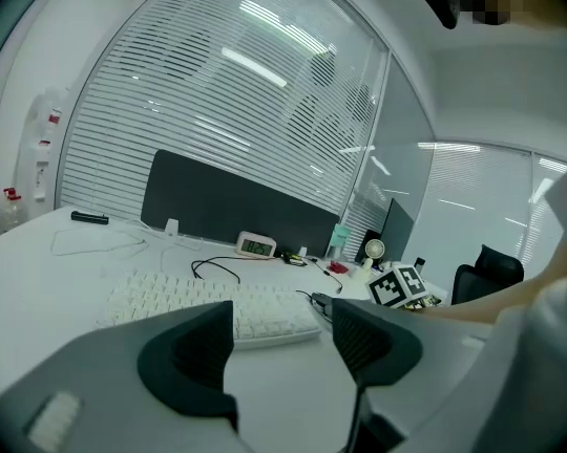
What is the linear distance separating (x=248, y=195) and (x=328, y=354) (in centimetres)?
49.7

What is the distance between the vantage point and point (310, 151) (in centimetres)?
66.4

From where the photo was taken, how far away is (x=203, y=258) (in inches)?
16.37

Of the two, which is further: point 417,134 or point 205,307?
point 417,134

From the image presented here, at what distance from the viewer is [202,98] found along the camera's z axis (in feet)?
1.354

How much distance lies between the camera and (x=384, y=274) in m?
0.239

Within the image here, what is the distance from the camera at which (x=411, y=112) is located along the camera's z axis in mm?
965

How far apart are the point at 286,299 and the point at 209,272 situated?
20.1 centimetres

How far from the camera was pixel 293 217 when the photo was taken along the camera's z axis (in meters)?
0.647

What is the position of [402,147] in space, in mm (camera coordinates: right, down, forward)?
(945, -637, 999)

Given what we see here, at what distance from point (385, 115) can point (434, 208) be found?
4.092ft

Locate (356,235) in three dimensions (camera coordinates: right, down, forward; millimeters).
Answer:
(465, 57, 951)

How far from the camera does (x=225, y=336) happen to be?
3.04 inches

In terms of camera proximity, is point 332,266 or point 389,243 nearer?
point 332,266

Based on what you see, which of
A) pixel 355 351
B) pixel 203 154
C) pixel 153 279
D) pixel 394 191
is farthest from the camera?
pixel 394 191

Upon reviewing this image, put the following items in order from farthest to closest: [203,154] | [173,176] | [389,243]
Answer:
[389,243] > [203,154] > [173,176]

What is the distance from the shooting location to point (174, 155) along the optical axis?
15.45 inches

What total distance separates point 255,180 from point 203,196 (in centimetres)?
20.7

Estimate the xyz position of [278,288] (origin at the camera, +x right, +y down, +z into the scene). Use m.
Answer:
(-0.011, 0.141, 0.343)

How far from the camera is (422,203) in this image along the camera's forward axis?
1.448m

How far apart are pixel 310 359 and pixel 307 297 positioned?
202 millimetres

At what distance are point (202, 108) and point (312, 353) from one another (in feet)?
2.367

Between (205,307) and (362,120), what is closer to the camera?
(205,307)
